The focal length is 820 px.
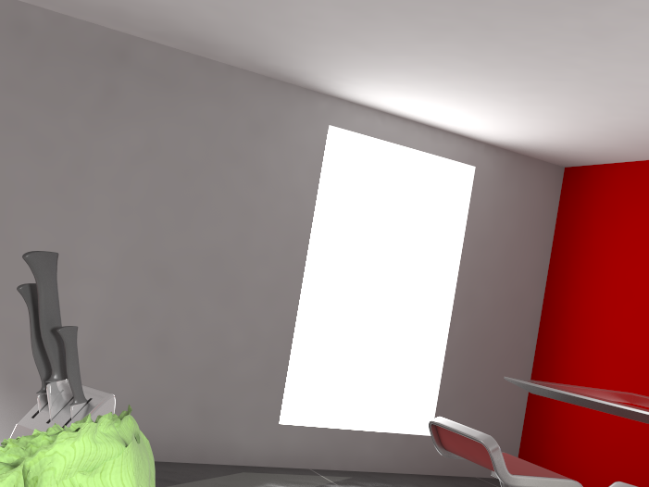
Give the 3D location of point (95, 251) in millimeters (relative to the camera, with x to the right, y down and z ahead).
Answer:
(-1389, 50, 5035)

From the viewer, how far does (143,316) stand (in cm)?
517

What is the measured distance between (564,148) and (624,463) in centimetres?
232

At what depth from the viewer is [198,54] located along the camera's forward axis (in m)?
5.29

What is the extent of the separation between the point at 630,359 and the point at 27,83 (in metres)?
4.39

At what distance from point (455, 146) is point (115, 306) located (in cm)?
280

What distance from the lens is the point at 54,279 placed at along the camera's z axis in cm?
91

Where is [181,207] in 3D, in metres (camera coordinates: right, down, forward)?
(-0.91, -0.23, 5.28)

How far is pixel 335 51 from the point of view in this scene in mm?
4724

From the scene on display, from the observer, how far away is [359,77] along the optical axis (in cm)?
517

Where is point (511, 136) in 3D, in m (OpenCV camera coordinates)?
(1.37, -0.78, 6.03)

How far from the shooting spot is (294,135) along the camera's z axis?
5.64 metres

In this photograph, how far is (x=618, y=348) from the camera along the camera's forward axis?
5.91 m

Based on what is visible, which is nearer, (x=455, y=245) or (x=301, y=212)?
(x=301, y=212)

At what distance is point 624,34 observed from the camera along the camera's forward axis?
12.2ft

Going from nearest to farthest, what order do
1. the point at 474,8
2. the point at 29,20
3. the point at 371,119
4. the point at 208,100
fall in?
the point at 474,8
the point at 29,20
the point at 208,100
the point at 371,119

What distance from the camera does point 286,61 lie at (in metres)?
5.10

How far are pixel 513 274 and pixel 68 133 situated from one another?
11.6 ft

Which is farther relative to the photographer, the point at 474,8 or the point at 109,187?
the point at 109,187

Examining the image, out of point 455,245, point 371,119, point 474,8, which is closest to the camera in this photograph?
point 474,8

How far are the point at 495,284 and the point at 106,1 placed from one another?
141 inches

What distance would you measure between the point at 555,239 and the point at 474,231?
0.82m

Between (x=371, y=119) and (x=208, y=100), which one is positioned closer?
(x=208, y=100)
